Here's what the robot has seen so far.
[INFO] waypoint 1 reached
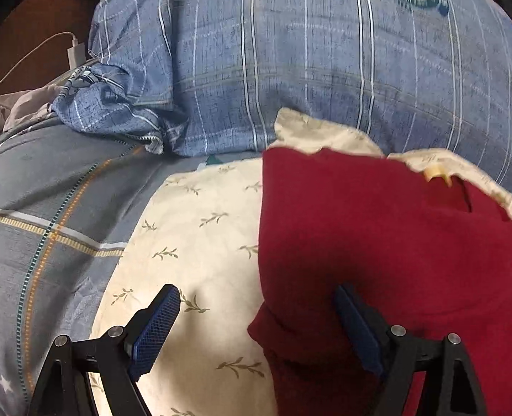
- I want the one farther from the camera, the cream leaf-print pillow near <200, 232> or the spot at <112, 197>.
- The spot at <112, 197>
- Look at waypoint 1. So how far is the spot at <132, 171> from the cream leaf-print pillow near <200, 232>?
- 14.3 cm
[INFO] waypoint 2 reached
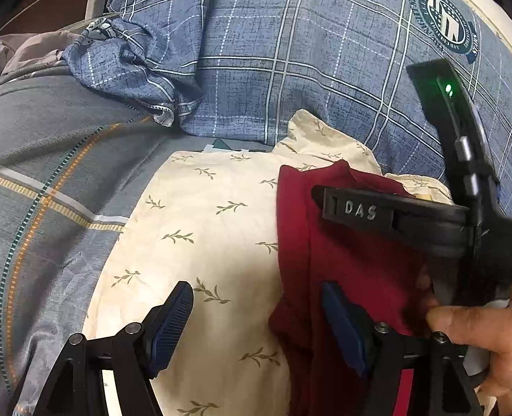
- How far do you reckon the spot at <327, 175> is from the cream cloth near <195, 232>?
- 12.7 cm
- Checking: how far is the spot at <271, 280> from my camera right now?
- 13.9 cm
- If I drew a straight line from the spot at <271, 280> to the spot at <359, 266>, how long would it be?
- 6.1 cm
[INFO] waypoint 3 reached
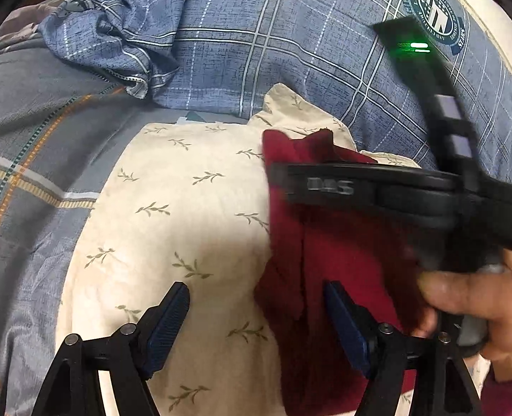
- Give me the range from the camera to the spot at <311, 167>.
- 9.7 cm
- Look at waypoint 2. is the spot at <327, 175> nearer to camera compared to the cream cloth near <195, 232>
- No
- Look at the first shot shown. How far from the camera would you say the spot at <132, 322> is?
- 7.0 cm
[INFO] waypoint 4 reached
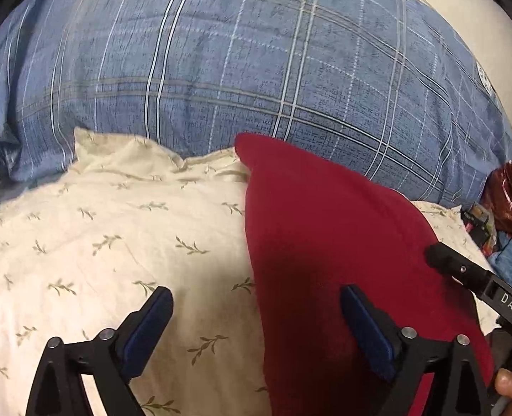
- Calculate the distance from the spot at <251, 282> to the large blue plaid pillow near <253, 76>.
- 20.9 cm
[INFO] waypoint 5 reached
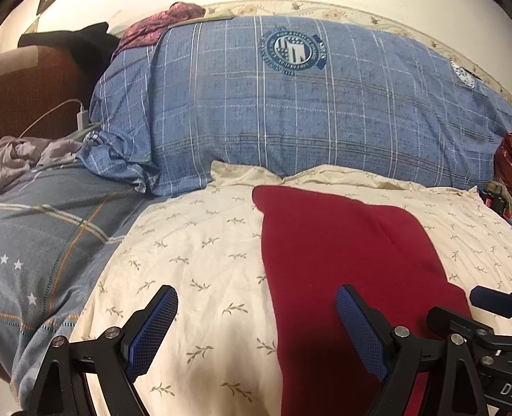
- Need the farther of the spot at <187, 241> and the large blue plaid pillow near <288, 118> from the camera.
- The large blue plaid pillow near <288, 118>
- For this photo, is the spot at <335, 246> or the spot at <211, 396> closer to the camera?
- The spot at <211, 396>
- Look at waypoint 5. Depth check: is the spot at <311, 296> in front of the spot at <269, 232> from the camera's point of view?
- Yes
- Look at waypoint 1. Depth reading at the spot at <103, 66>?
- 22.6 cm
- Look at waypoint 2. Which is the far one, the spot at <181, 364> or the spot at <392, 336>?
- The spot at <181, 364>
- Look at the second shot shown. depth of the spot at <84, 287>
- 12.1 cm
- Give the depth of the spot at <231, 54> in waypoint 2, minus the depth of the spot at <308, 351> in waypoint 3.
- 13.4 cm
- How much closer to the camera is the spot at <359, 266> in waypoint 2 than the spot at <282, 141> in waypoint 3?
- 5.3 cm
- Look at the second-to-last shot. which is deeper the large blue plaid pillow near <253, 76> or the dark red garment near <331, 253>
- The large blue plaid pillow
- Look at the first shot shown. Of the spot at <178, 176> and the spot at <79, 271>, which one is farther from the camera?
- The spot at <178, 176>
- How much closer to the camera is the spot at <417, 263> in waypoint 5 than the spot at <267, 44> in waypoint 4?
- 4.5 cm
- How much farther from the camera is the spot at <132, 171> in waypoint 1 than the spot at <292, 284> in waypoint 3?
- 11.6 cm
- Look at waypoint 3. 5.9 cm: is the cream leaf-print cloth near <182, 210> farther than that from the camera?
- Yes
